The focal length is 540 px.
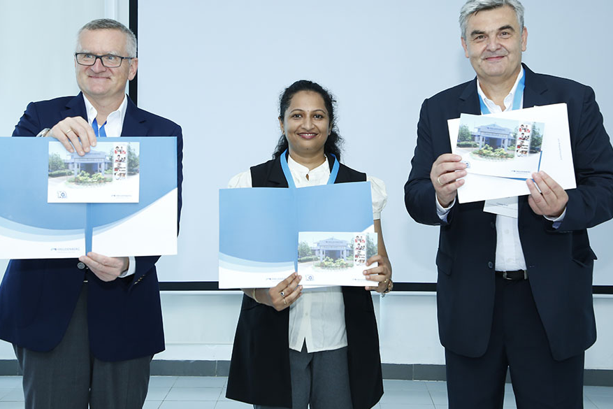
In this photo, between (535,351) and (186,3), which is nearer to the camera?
(535,351)

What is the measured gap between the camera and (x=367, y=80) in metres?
3.84

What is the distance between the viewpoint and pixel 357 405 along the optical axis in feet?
6.03

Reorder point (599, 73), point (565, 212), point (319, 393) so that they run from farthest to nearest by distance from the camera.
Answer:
point (599, 73) → point (319, 393) → point (565, 212)

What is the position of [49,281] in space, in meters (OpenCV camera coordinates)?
(-0.78, 0.23, 1.65)

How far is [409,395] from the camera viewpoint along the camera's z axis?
378cm

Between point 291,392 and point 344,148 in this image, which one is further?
point 344,148

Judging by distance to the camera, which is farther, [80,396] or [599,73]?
[599,73]

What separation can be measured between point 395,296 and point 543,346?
2.33 m

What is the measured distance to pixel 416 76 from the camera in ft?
12.6

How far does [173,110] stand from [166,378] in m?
1.97

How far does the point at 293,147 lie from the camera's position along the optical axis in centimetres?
204

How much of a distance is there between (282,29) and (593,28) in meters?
2.16

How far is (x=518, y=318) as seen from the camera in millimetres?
1722

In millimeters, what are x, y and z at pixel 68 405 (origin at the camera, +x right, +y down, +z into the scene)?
(-709, 601, 1628)

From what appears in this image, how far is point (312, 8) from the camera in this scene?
12.6ft

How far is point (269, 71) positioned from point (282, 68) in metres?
0.09

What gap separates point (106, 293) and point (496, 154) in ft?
4.09

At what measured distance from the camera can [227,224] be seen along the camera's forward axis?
1.74 metres

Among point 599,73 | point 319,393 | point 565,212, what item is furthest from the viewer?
point 599,73

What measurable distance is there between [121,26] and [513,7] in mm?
1287

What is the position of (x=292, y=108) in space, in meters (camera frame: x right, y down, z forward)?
(-0.05, -0.36, 2.05)

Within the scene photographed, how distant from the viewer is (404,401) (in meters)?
3.68
